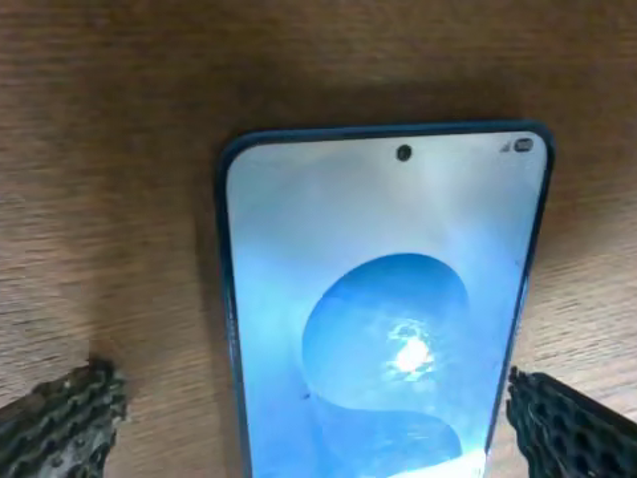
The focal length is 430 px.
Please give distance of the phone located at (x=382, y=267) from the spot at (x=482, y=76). Around 4.9 cm
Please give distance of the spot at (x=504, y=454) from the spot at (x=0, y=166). Around 17.2 cm
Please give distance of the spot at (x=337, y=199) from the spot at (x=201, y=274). Around 3.5 cm
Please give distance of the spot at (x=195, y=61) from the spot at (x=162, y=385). Around 7.4 cm
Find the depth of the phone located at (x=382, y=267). Around 9.5 cm
